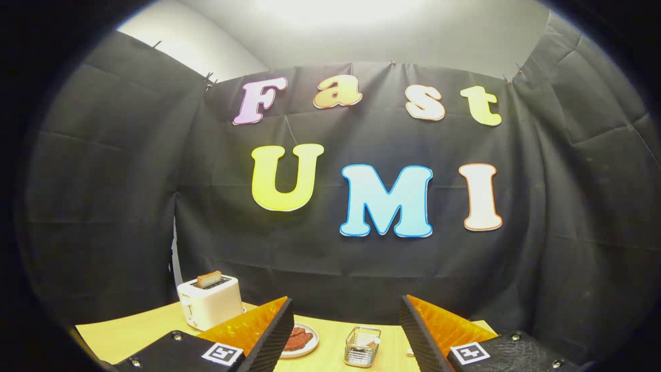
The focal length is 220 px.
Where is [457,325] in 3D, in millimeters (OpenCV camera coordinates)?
(67, 83, 80)

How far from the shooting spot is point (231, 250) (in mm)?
845

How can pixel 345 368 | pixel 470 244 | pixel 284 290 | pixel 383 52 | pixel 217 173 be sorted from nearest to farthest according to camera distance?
pixel 345 368 → pixel 470 244 → pixel 284 290 → pixel 217 173 → pixel 383 52

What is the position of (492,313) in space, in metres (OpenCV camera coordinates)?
(0.641, 0.557, 0.548)

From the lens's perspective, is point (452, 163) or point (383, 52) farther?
point (383, 52)

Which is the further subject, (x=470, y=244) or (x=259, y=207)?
(x=259, y=207)

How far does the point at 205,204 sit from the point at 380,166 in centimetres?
80.7

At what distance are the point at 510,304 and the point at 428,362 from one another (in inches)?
36.31

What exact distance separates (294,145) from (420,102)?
1.906ft

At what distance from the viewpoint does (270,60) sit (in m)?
2.284

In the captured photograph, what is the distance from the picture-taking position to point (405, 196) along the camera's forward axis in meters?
0.757

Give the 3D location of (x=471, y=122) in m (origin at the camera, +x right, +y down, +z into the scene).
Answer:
(0.592, -0.337, 0.781)

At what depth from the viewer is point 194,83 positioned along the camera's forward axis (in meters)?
1.079

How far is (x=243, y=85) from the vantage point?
3.632 feet

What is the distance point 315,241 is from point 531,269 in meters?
0.880

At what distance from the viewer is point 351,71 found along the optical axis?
97.6cm

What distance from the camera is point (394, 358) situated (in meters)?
0.364

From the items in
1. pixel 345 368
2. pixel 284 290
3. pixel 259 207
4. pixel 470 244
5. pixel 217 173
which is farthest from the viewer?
pixel 217 173

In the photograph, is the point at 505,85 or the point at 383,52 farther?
the point at 383,52

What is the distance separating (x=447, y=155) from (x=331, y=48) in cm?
206.5

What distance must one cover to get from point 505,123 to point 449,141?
35.3 centimetres

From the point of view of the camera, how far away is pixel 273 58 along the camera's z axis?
224.2cm

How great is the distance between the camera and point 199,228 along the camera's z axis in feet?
2.989
